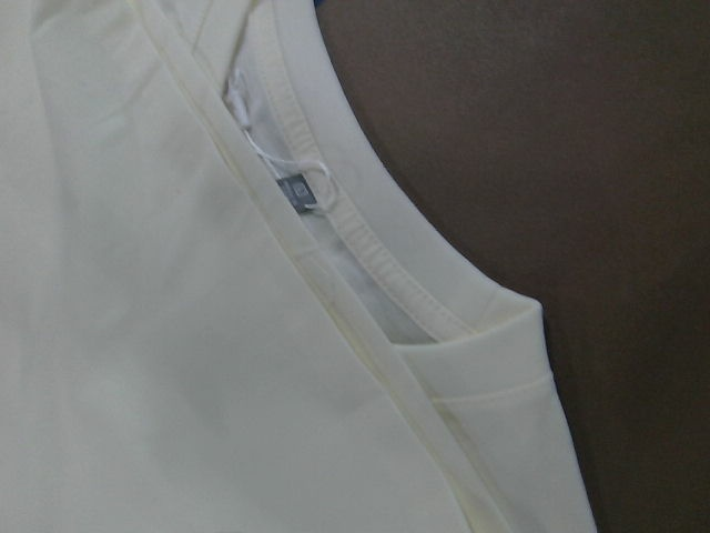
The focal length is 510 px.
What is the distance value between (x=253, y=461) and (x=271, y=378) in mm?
35

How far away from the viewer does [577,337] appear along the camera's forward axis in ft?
0.541

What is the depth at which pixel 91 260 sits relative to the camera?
0.233m

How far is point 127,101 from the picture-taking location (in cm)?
23.2

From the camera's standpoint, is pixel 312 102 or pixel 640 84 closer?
pixel 640 84

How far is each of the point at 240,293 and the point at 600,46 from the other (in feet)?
0.510

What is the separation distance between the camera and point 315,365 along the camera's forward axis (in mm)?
192

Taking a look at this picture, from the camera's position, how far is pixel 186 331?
0.705 feet

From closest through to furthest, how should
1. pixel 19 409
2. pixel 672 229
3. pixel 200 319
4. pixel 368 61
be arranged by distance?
1. pixel 672 229
2. pixel 368 61
3. pixel 200 319
4. pixel 19 409

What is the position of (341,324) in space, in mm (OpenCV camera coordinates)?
(-6, 22, 188)

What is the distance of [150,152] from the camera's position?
222 millimetres

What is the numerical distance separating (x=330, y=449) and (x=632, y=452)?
10.2cm

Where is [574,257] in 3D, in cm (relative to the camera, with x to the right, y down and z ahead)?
(7.0, -0.3, 16.5)

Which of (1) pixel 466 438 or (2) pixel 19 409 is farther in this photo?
(2) pixel 19 409

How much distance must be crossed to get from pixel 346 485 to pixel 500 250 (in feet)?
0.339

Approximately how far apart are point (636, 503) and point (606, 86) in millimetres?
132

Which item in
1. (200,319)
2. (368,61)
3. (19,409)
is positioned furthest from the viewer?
(19,409)

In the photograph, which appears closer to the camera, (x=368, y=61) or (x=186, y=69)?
(x=368, y=61)

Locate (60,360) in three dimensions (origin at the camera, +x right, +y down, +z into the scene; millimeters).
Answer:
(-139, 45, 240)

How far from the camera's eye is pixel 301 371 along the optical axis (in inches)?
7.68

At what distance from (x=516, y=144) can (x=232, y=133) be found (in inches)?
4.34

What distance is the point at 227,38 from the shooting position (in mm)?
208

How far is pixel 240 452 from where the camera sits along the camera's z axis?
207 mm
